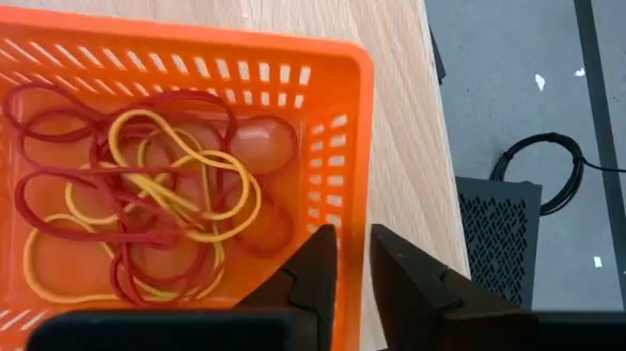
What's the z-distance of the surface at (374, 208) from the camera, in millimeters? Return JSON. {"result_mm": 170}
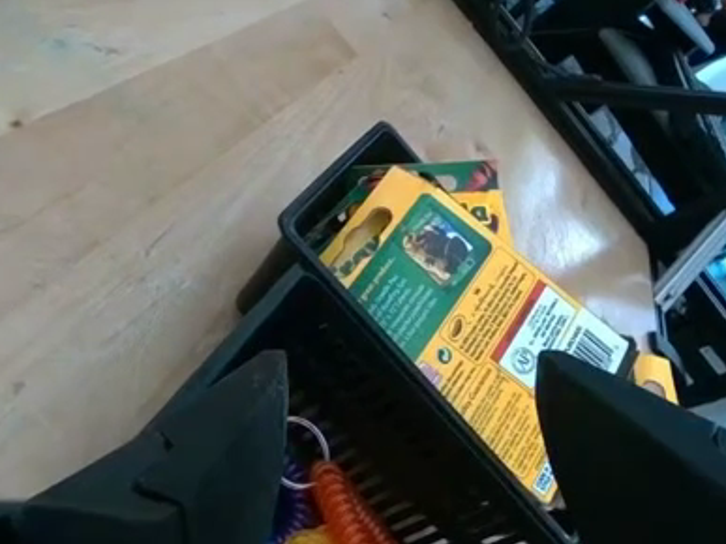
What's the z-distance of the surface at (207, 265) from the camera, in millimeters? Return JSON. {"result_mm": 233}
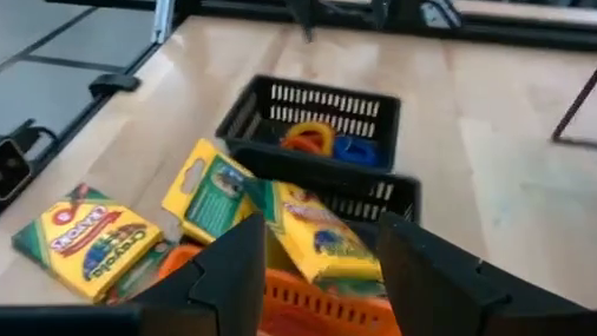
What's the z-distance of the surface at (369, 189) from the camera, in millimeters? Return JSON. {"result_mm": 317}
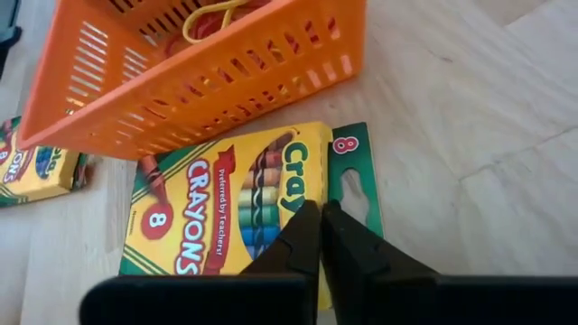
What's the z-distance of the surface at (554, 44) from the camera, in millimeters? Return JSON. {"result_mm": 129}
